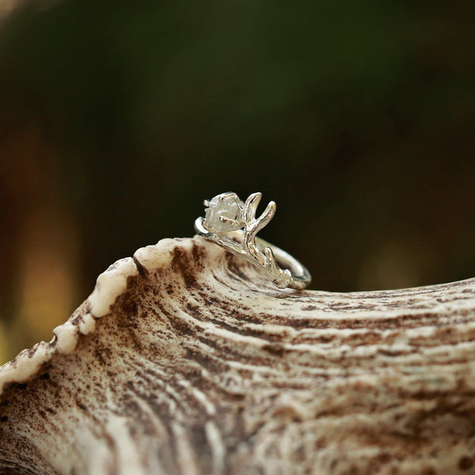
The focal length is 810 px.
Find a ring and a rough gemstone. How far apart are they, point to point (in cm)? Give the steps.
Ring: pixel (245, 241), depth ≈ 13.5 cm
Rough gemstone: pixel (226, 211), depth ≈ 13.3 cm
Gap in the image plane ≈ 0.6 cm
Depth gap = 13.5 - 13.3 = 0.2 cm
Straight-line distance = √(gap in the image plane² + depth gap²) = √(0.6² + 0.2²) = 0.6 cm
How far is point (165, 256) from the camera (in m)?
0.120
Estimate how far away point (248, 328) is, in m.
0.117
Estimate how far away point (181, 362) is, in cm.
11.3
